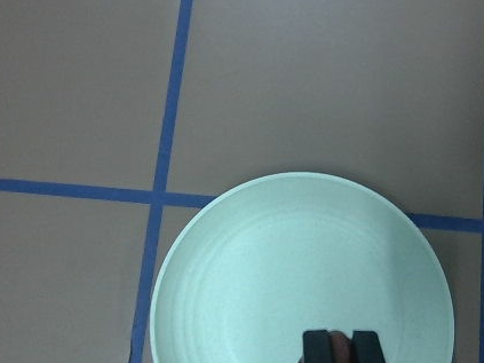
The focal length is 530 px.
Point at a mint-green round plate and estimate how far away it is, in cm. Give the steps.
Pixel: (291, 253)
Edges: (151, 317), (440, 268)
Apparent size = sqrt((440 - 151)**2 + (317 - 268)**2) = 293 px
True size ~ 19.5 cm
Distance = focal length * true size / apparent size = 530 * 19.5 / 293 = 35.3 cm
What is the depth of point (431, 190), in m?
0.381
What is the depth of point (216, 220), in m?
0.371
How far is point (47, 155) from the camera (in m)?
0.406
